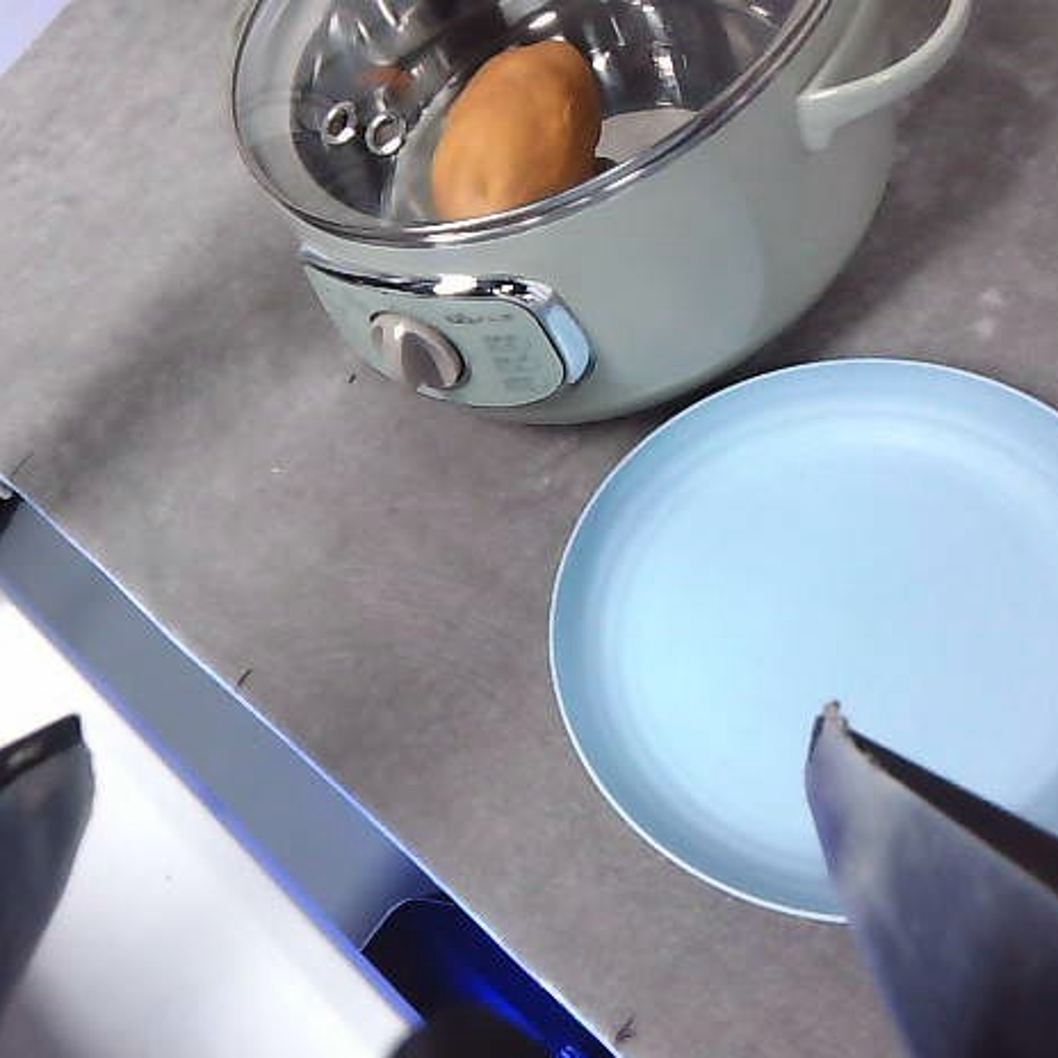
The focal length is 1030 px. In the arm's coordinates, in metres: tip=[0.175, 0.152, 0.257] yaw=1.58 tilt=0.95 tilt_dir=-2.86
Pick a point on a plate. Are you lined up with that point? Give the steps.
Plate: pixel (858, 628)
Where the gripper would land if it went straight down: (709, 992)
Error right in the image ≈ 0.067 m
Error up in the image ≈ 0.115 m
Image right, in the arm's axes = (cos(yaw), sin(yaw)) = (cos(1.58), sin(1.58)) = (-0.009, 1.000)
Image up, in the arm's axes = (-sin(yaw), cos(yaw)) = (-1.000, -0.009)
Move = error right × image right + error up × image up = 0.067 × (-0.009, 1.000) + 0.115 × (-1.000, -0.009) = (-0.116, 0.066) m
Target = tip + move = (0.175, 0.152) + (-0.116, 0.066) = (0.059, 0.218) m
Length of the move = √((-0.116)² + 0.066²) = 0.133 m
Lined up (within 0.02 m)? 0.133 ≥ 0.02, so no
